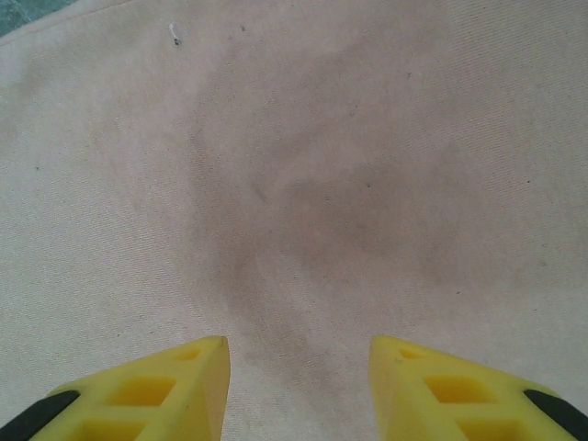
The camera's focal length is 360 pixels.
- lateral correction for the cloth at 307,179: 3 mm right
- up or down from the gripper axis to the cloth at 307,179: up
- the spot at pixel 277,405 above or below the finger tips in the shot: below
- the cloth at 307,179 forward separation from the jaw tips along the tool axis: 47 mm
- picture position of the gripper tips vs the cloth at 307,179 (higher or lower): lower
